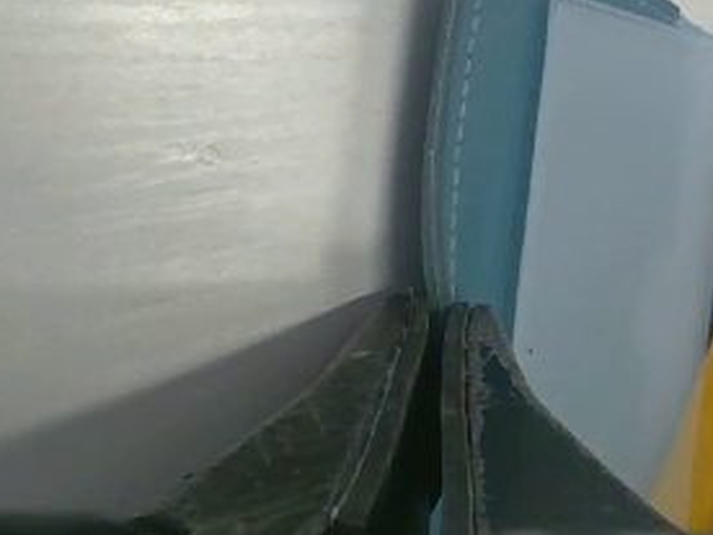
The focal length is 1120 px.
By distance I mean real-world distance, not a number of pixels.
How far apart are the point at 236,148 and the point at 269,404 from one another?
0.032 m

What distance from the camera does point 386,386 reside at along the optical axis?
110 mm

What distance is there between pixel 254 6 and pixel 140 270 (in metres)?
0.035

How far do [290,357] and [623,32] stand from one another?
0.074 m

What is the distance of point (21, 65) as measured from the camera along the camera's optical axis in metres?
0.117

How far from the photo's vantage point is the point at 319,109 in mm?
144

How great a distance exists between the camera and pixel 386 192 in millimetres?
153

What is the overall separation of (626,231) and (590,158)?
15 mm

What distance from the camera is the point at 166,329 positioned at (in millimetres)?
131

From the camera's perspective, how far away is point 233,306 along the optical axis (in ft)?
0.451

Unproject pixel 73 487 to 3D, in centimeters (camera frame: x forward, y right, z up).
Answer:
(12.4, -3.0, -2.3)

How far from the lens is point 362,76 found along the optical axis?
14.9 centimetres

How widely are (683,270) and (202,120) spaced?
0.092 meters

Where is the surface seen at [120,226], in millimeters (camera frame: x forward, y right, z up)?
(126, -25, 5)

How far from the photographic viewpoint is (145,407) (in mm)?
130

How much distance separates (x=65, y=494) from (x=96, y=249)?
2.6 centimetres

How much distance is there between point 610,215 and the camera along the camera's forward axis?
17.2 cm

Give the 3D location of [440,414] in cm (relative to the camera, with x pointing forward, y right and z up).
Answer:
(11.2, 0.9, -1.4)
